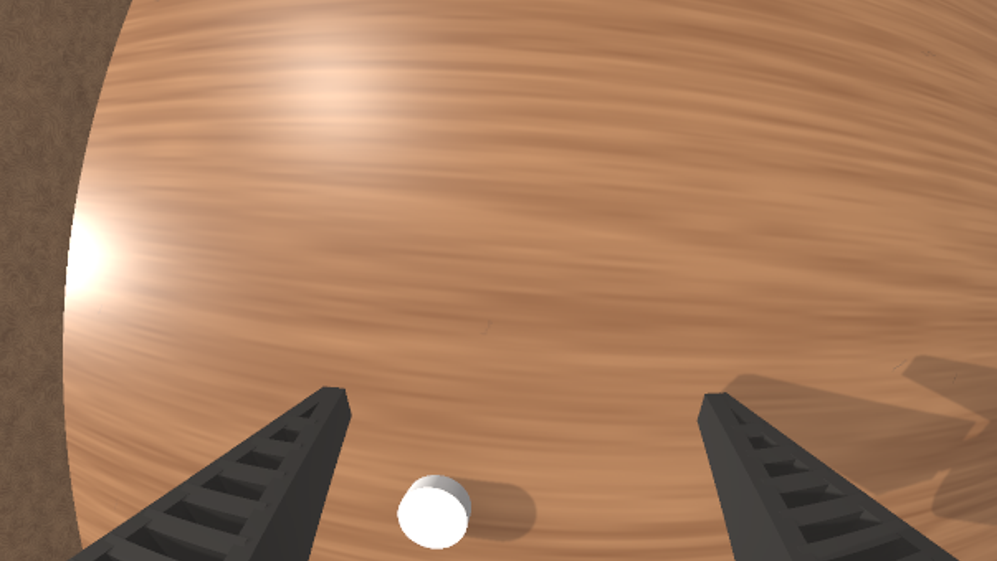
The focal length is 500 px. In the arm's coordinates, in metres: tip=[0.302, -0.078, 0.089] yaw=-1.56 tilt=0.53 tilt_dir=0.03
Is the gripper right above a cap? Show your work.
Cap: at (435, 512)
Going straight down, the gripper lands at: (526, 371)
Offset right in the picture: about -0.026 m
Offset up in the picture: about -0.044 m
Picture right, in the arm's axes = (cos(yaw), sin(yaw)) = (cos(-1.56), sin(-1.56)) = (0.011, -1.000)
Picture up, in the arm's axes = (-sin(yaw), cos(yaw)) = (1.000, 0.011)
Move = offset right * picture right + offset up * picture up = -0.026 * (0.011, -1.000) + (-0.044) * (1.000, 0.011) = (-0.044, 0.026) m
New position = tip + move = (0.302, -0.078) + (-0.044, 0.026) = (0.258, -0.052) m
Distance to move = sqrt((-0.044)^2 + 0.026^2) = 0.051 m
Lined up (within 0.02 m)? 0.051 >= 0.02, so no
